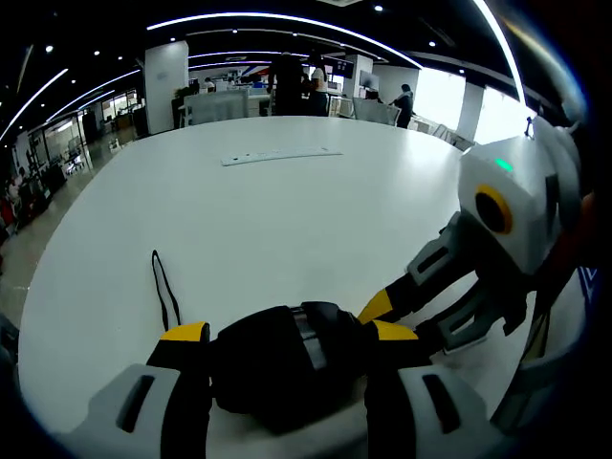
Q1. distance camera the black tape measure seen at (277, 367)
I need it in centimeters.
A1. 6.4 cm

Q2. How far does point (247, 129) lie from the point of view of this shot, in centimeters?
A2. 65.6 cm

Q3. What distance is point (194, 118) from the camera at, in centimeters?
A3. 121.3 cm

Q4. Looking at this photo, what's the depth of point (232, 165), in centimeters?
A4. 38.7 cm

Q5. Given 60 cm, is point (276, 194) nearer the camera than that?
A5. yes

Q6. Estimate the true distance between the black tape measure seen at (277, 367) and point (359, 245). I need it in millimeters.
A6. 193 mm

